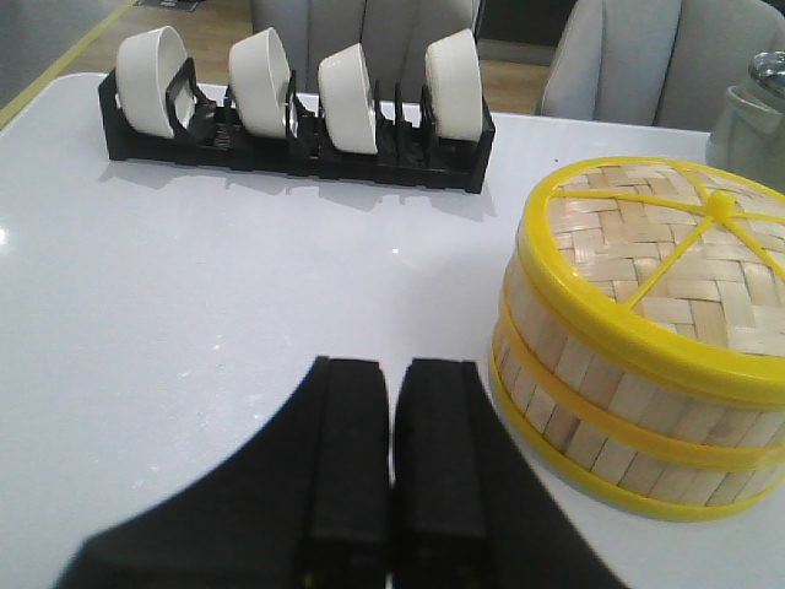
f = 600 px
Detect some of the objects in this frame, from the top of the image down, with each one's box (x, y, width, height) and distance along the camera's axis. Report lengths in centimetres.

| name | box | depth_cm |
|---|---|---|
| gray chair | [538, 0, 247, 131] | 102.3 |
| white cup | [115, 26, 80, 113] | 59.7 |
| white cup | [229, 27, 62, 110] | 61.5 |
| white cup | [426, 29, 57, 112] | 62.8 |
| white cup | [318, 43, 60, 112] | 61.4 |
| black rack | [98, 58, 398, 136] | 69.0 |
| yellow woven steamer basket | [491, 157, 294, 363] | 31.5 |

